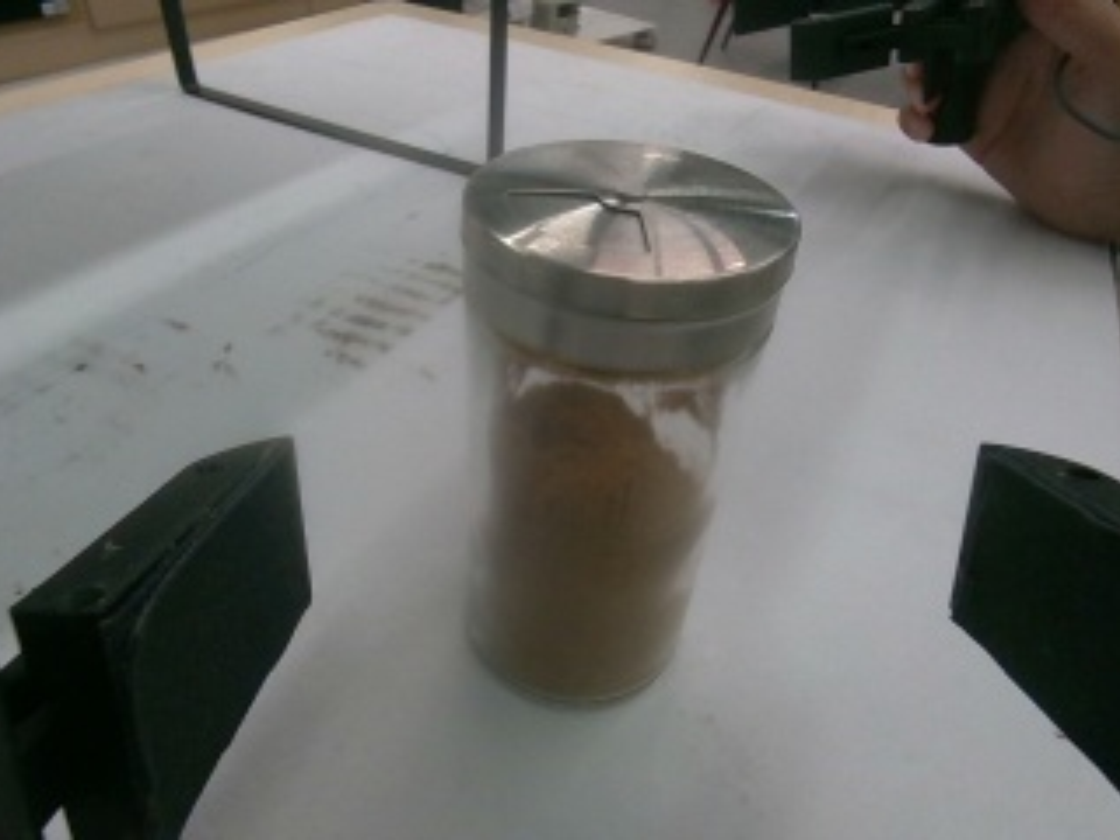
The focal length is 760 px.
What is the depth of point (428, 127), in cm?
40.5
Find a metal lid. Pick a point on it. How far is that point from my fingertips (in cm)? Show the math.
Where the fingertips would meet: pixel (615, 471), depth ≈ 11.4 cm
Metal lid: pixel (617, 232), depth ≈ 10.1 cm
Forward = object depth - fingertip depth = 10.1 - 11.4 = -1.3 cm
Right of the fingertips ≈ -0.1 cm
Down from the fingertips ≈ -3.2 cm
Distance = √(forward² + right² + down²) = √((-1.3)² + (-0.1)² + (-3.2)²) = 3.5 cm
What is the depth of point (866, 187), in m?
0.39
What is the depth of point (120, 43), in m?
2.47
